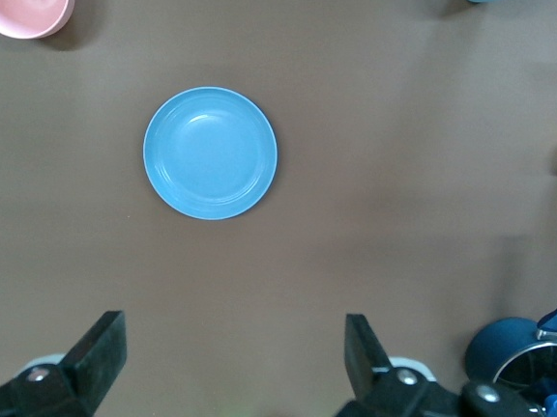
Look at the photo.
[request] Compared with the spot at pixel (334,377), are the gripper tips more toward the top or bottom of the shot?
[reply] The gripper tips are closer to the top edge than the spot at pixel (334,377).
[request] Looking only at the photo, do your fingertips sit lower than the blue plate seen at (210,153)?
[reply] Yes.
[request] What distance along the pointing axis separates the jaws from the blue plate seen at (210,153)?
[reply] 41.9 centimetres along the approach axis.
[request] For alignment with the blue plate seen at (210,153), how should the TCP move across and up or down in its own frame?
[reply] Move the gripper 6.6 centimetres to the left and 6.2 centimetres up.
